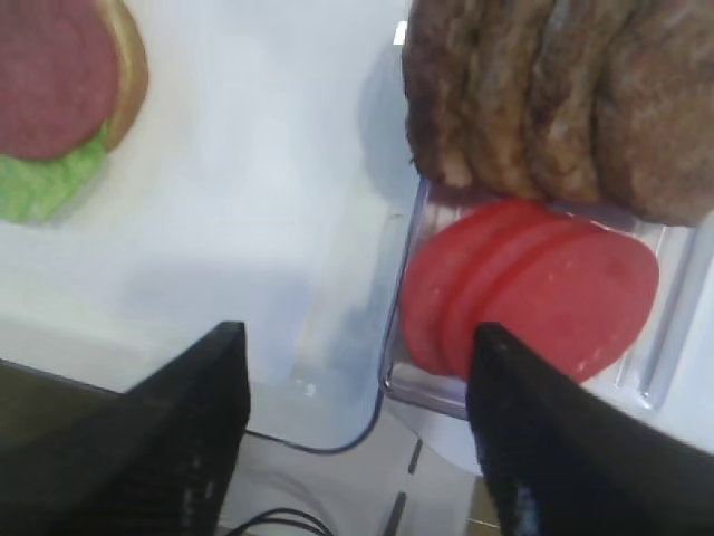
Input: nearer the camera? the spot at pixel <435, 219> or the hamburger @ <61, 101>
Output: the spot at pixel <435, 219>
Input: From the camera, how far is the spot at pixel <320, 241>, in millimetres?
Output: 270 millimetres
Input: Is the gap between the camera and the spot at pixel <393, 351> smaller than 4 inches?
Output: no
